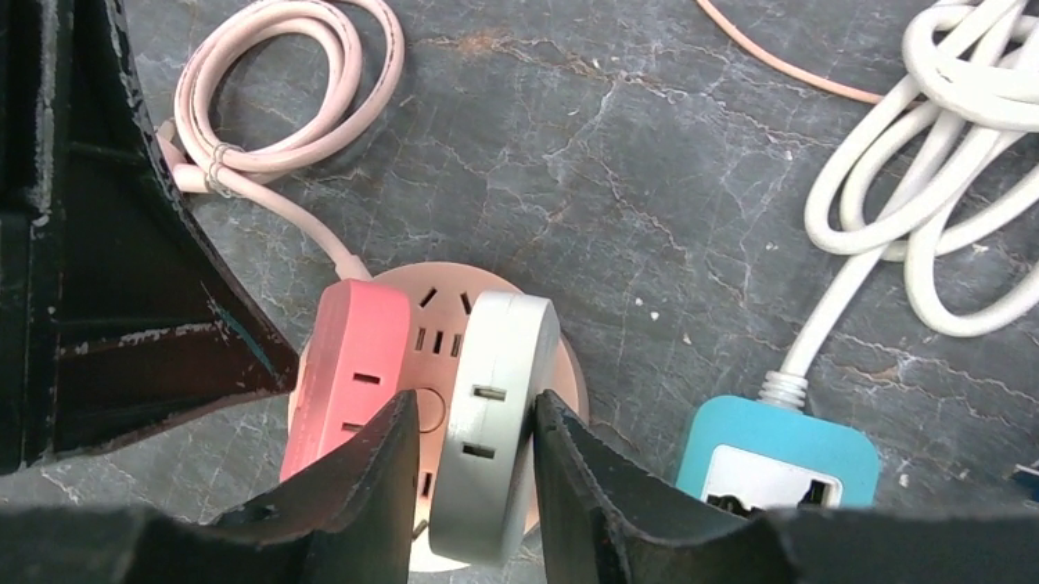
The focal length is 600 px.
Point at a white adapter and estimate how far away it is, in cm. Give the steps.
Position in the image: (482, 491)
Edge pixels: (469, 562), (520, 295)
Apparent size = sqrt((520 - 469)^2 + (562 - 295)^2) = 272 px
Actual size ≈ 6.0 cm
Distance from the camera = focal length * actual size / apparent size = 600 * 6.0 / 272 = 13.2 cm
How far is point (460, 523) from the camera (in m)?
0.13
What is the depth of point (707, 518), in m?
0.07
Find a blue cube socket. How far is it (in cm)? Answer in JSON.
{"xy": [772, 457], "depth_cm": 16.4}
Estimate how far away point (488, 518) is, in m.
0.13
